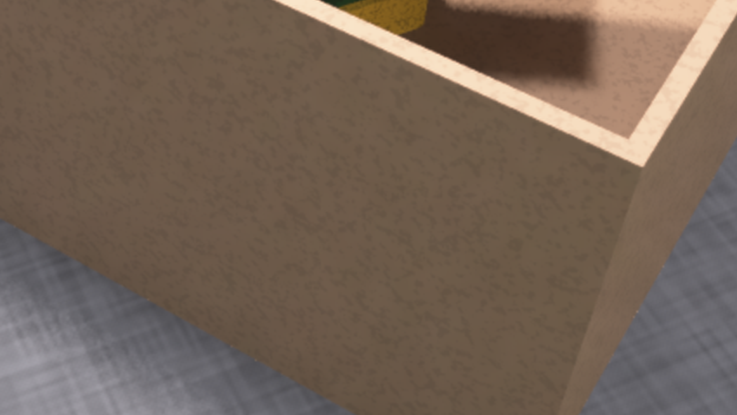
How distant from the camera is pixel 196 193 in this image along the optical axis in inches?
13.68

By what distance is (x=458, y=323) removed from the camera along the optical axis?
330 mm

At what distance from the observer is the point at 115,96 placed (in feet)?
1.110

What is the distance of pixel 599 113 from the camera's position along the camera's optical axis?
0.442m

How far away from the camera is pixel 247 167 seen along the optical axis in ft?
1.086

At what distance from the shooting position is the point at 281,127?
1.036 ft

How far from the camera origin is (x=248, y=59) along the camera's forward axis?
12.06 inches

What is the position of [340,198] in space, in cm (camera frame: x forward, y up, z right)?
(32.2, 0.2, -0.6)

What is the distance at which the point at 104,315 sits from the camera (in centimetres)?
38.7

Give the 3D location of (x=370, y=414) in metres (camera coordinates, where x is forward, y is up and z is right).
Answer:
(0.372, -0.048, 0.000)

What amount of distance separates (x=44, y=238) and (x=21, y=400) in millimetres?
47

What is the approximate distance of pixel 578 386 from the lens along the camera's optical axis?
348mm

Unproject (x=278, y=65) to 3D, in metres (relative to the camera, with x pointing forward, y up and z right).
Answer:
(0.303, 0.028, -0.017)
